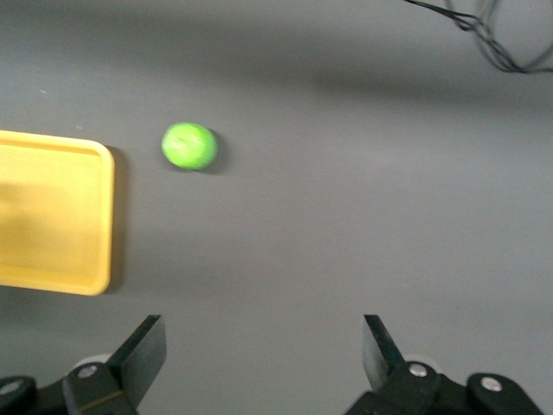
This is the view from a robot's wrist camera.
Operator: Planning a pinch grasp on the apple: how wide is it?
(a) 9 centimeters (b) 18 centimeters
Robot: a
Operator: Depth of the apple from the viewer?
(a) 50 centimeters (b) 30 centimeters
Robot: a
